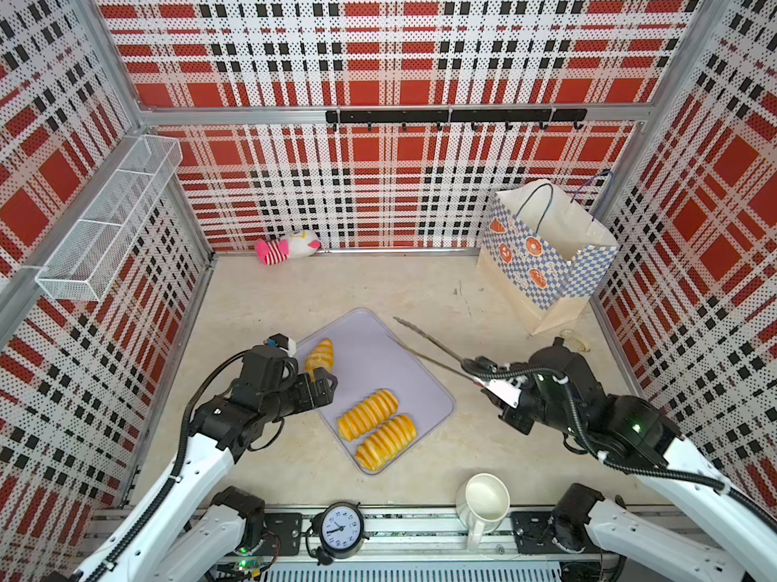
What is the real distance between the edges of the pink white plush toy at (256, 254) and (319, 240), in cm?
18.7
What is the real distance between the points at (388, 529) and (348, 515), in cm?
9.1
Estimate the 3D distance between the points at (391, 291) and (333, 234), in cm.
27.9
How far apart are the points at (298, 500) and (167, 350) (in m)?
0.551
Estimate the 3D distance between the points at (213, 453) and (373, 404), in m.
0.430
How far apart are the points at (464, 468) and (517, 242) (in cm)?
53.2
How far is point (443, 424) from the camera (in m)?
0.884
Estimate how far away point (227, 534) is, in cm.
60.1
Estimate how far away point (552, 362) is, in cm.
52.1
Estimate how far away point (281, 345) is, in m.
0.715
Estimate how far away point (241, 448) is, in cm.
54.8
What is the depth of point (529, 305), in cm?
100.0
